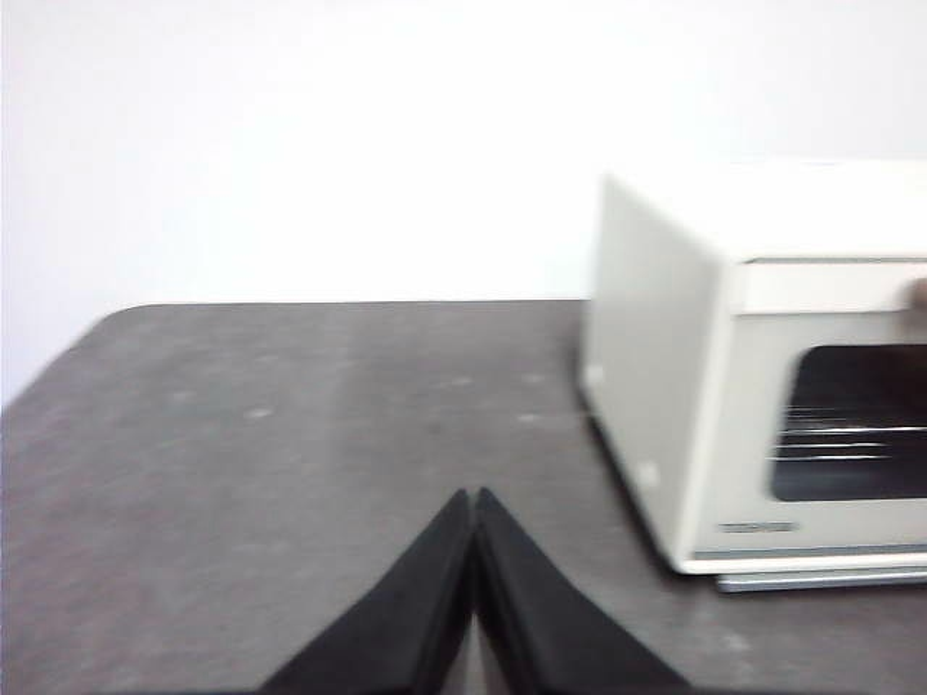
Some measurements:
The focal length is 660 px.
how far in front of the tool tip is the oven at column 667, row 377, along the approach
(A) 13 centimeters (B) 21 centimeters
B
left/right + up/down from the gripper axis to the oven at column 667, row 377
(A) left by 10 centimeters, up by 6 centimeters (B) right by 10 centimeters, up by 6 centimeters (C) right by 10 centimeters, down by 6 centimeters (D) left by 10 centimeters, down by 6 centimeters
C
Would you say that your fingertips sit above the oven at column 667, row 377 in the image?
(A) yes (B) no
B
